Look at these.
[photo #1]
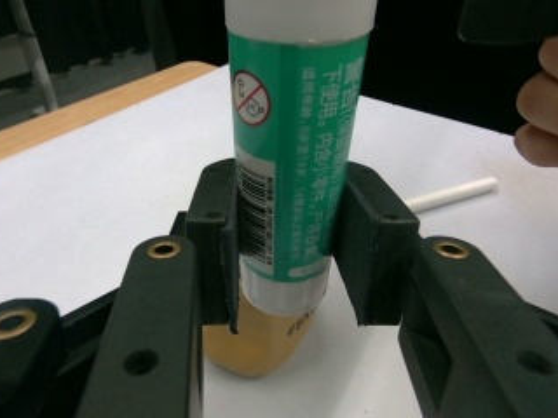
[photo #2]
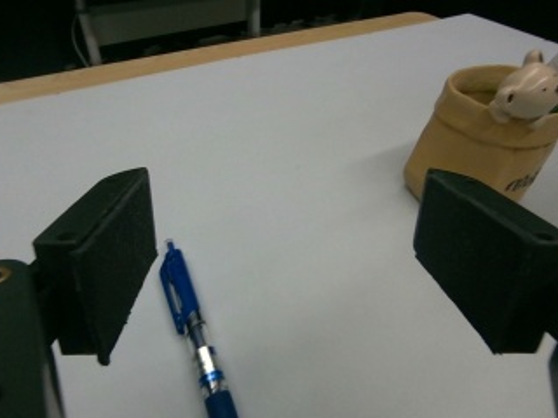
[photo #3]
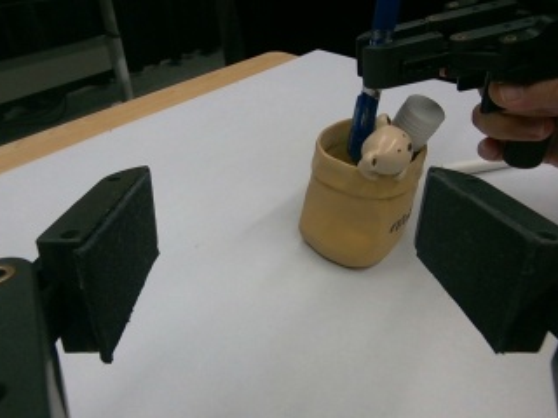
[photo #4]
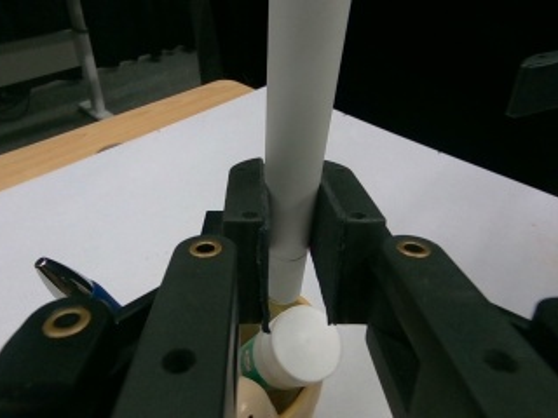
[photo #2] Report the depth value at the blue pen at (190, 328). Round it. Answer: 18 cm
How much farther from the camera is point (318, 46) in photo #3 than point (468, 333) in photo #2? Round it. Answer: 104 cm
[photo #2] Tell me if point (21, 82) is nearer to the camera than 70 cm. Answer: yes
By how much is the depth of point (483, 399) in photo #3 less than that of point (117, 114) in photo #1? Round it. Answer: 23 cm
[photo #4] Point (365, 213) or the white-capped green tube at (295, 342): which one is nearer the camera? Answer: point (365, 213)
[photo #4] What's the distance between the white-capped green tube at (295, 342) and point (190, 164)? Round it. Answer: 29 cm
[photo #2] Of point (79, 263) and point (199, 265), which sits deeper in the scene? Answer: point (199, 265)
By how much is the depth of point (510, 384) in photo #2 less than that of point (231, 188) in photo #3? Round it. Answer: 16 cm
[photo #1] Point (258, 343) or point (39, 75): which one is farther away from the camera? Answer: point (39, 75)
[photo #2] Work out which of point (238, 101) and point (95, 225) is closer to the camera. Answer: point (95, 225)
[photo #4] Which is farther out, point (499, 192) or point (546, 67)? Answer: point (499, 192)
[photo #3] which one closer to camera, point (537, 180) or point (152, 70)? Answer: point (537, 180)
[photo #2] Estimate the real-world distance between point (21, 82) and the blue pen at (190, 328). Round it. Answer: 40 cm
